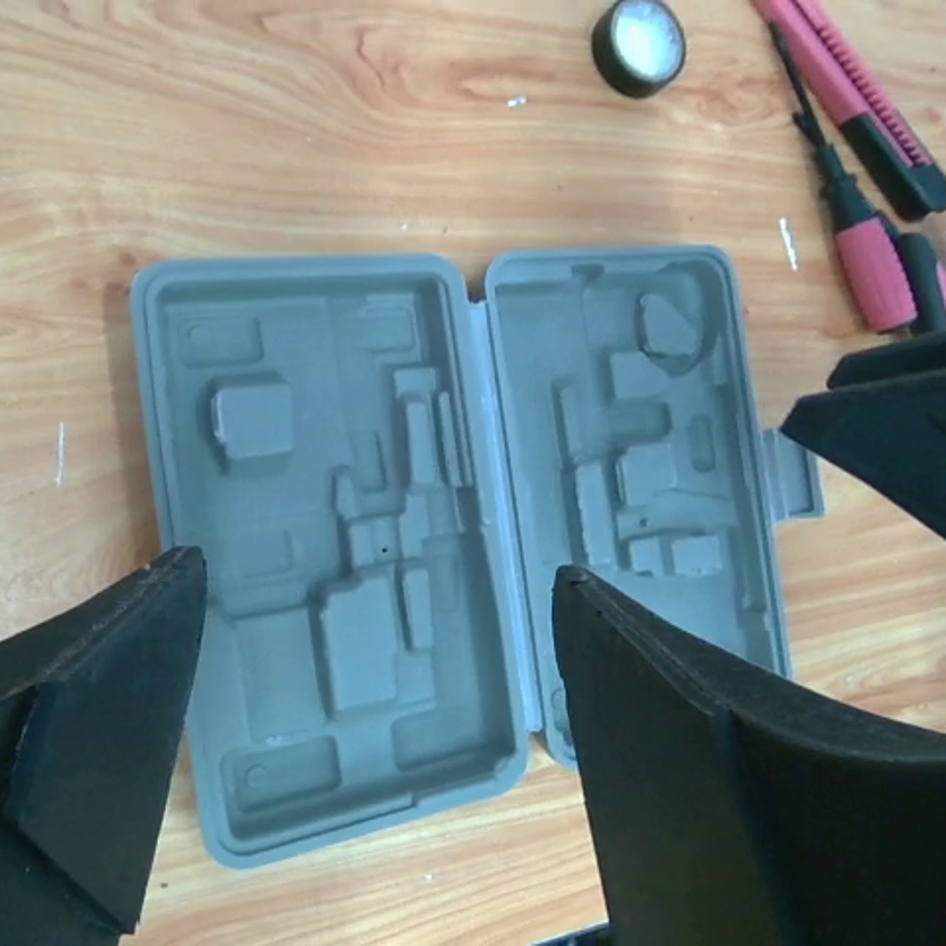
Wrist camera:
Does the screwdriver at (870, 257) lie left or right of the jaws? right
How far off is the grey tool case at (389, 452) from the hand's fingertips (inches)? 5.6
